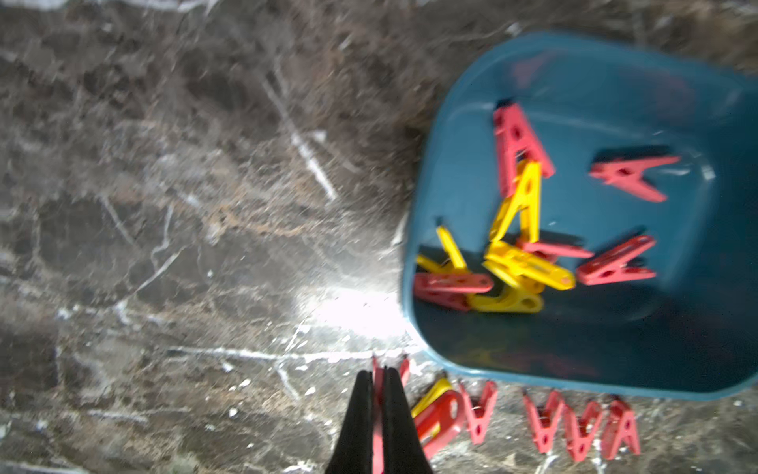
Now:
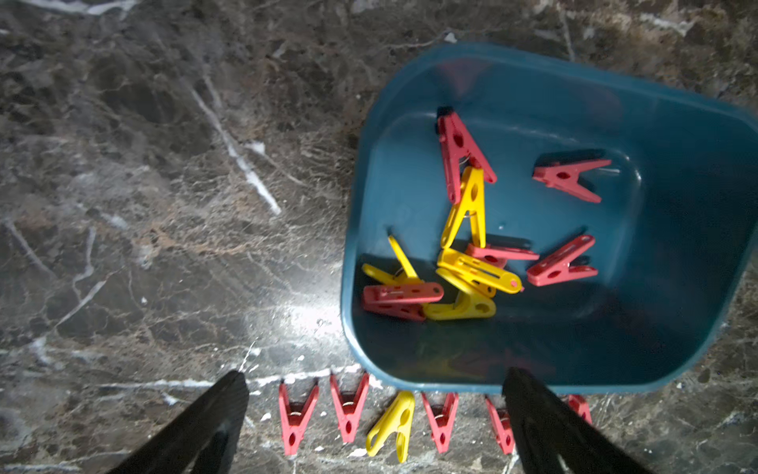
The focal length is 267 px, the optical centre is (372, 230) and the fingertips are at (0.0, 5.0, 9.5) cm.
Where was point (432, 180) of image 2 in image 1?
[485, 172]
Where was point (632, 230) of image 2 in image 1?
[696, 233]
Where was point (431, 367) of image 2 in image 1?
[477, 356]
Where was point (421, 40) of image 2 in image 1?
[483, 31]
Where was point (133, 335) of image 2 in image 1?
[198, 305]
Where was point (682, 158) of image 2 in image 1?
out of view
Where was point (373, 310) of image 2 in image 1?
[421, 297]
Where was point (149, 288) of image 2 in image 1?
[215, 263]
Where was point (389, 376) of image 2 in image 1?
[443, 360]
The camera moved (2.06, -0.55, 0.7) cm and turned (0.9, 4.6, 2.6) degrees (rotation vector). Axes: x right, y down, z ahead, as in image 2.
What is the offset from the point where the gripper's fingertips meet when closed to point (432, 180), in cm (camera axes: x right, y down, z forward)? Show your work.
Same point in image 1: (485, 172)
Lens distortion: small
With the camera's turn undone = (485, 172) rotated by (-0.9, -4.6, -2.6) degrees = (458, 174)
Parallax in x = 458 - 432 = 26 px
Pixels from centre = 458 - 372 = 86 px
Depth = (focal length * move right - pixels from centre * move ahead) / parallax = (267 * 2.06 - 86 * 0.7) / 26 = (550.02 - 60.2) / 26 = 489.82 / 26 = 18.8 cm
Right of the camera ~ 4.2 cm
Down from the camera ~ -3.3 cm
Offset = (right, down, depth) - fingertips = (4.2, -3.3, 18.8) - (0.0, 5.0, 9.5) = (4.2, -8.3, 9.3) cm
Would closing now pinch that exact spot? no
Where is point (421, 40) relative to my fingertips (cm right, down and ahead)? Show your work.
Same point in image 1: (483, 31)
Lens distortion: small
With the camera's turn undone = (483, 31) rotated by (-0.9, -4.6, -2.6) degrees = (449, 39)
Parallax in x = 449 - 421 = 28 px
Pixels from centre = 449 - 372 = 77 px
Depth = (focal length * move right - pixels from centre * move ahead) / parallax = (267 * 2.06 - 77 * 0.7) / 28 = (550.02 - 53.9) / 28 = 496.12 / 28 = 17.7 cm
Right of the camera ~ 3.3 cm
Down from the camera ~ -11.8 cm
Offset = (right, down, depth) - fingertips = (3.3, -11.8, 17.7) - (0.0, 5.0, 9.5) = (3.3, -16.8, 8.2) cm
Would closing now pinch that exact spot? no
